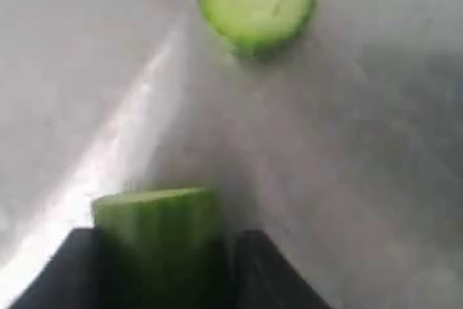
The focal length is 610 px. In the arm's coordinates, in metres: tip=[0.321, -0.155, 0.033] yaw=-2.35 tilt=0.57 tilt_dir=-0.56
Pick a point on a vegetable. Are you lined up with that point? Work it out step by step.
Vegetable: at (163, 265)
Spot straight below the gripper: (169, 275)
Gap right in the image ≈ 0.000 m
Gap up in the image ≈ 0.003 m
Image right, in the arm's axes = (cos(yaw), sin(yaw)) = (cos(-2.35), sin(-2.35)) = (-0.703, -0.711)
Image up, in the arm's axes = (-sin(yaw), cos(yaw)) = (0.711, -0.703)
Move = gap right × image right + gap up × image up = 0.000 × (-0.703, -0.711) + 0.003 × (0.711, -0.703) = (0.002, -0.002) m
Target = tip + move = (0.321, -0.155) + (0.002, -0.002) = (0.323, -0.157) m
Length of the move = √(0.002² + (-0.002)²) = 0.003 m
Lined up (within 0.02 m)? 0.003 < 0.02, so yes
